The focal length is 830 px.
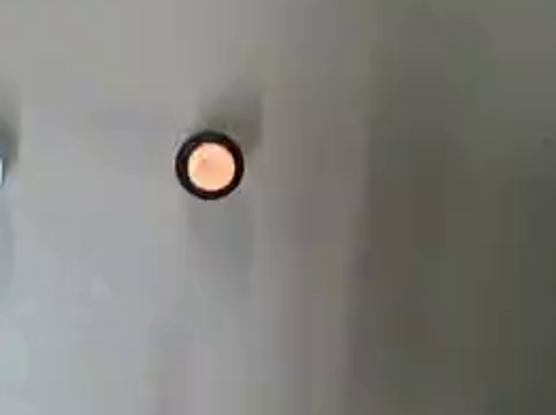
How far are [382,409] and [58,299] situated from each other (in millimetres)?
258

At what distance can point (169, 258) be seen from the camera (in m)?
0.60

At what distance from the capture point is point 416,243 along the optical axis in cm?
62.5

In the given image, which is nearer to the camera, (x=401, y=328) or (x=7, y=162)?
(x=7, y=162)

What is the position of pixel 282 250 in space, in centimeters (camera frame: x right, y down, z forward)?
(0.2, 3.2, 61.2)

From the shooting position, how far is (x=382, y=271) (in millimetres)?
623

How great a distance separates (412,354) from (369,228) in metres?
0.10

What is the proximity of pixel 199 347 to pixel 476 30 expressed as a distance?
1.009 feet

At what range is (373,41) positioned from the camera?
0.61m

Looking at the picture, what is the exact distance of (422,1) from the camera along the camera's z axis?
61.4cm

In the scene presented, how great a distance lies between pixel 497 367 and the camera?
63.9cm

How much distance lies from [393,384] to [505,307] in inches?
4.06

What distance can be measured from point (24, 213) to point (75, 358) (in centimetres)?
11.3

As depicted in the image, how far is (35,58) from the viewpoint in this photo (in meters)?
0.58

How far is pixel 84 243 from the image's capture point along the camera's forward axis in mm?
593

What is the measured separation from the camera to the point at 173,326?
0.61 metres

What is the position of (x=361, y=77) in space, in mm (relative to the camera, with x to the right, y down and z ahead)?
(59, -93, 612)

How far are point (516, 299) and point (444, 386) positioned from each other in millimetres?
86

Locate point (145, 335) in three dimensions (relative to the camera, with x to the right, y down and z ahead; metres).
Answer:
(-0.098, 0.095, 0.603)
